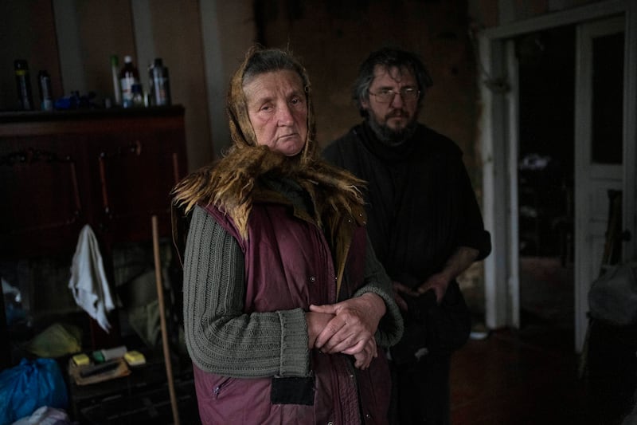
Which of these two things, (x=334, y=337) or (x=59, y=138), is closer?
(x=334, y=337)

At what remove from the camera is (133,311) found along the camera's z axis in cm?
312

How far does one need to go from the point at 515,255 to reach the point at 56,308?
120 inches

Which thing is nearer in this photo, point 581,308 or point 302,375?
point 302,375

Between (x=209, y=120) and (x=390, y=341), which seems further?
(x=209, y=120)

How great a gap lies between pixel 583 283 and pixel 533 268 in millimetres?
2321

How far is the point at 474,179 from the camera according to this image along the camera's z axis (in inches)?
161

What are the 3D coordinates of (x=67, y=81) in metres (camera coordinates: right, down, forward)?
(-1.37, -0.71, 3.05)

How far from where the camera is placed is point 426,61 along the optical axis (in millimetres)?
3951

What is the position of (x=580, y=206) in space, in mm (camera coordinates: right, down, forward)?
(1682, -36, 3578)

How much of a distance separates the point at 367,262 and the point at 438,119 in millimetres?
2798

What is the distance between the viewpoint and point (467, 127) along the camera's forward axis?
4.08 m

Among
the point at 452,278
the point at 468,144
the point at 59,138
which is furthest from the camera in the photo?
the point at 468,144

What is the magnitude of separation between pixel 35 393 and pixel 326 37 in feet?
8.43

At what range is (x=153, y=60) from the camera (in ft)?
10.7

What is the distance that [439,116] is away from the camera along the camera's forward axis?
4.01 meters

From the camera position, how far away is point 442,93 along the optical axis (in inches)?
157

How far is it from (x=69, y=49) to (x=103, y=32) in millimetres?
210

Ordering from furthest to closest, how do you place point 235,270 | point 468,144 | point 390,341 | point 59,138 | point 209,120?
1. point 468,144
2. point 209,120
3. point 59,138
4. point 390,341
5. point 235,270

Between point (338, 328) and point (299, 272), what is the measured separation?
147 millimetres

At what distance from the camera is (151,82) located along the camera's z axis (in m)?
3.01

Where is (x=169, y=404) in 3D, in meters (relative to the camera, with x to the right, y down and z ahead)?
(-0.67, 0.86, 2.51)

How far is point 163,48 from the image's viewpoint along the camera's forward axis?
3273mm
